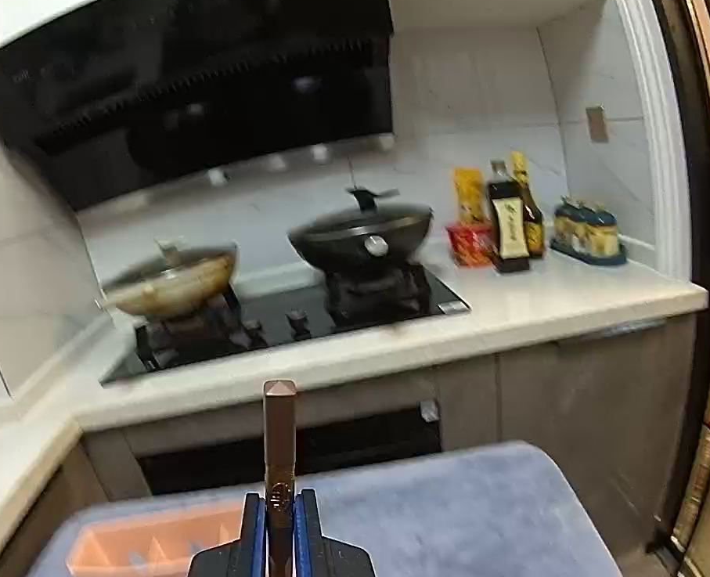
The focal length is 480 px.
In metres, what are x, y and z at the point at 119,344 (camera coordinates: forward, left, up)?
(1.147, 0.606, -0.128)

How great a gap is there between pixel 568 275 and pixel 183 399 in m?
0.874

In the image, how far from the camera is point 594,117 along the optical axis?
114.1cm

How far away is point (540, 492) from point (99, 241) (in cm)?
129.2

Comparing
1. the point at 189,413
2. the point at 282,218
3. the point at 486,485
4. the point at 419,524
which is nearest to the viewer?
the point at 419,524

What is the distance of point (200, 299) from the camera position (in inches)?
38.78

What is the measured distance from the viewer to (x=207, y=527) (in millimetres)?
338

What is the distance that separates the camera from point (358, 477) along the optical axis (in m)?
0.573

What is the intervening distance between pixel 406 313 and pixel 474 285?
0.223m

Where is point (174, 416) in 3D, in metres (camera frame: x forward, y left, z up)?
(0.809, 0.325, -0.225)

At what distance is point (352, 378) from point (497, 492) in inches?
14.61

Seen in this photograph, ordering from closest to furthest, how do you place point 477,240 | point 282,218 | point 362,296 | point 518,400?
point 518,400
point 362,296
point 477,240
point 282,218

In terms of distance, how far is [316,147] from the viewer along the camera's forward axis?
1228mm

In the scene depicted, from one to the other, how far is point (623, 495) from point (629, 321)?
0.475 m

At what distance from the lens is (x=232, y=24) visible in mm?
870

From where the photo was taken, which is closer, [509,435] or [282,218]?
[509,435]

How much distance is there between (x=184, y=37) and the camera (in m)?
0.865

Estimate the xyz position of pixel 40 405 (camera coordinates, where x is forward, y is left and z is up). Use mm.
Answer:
(840, 655, -221)

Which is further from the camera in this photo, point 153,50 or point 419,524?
point 153,50

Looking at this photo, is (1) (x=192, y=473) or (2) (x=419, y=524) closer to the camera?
(2) (x=419, y=524)

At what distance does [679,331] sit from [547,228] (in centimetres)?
58.6

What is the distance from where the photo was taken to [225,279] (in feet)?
3.349

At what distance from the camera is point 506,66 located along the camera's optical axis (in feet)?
4.238
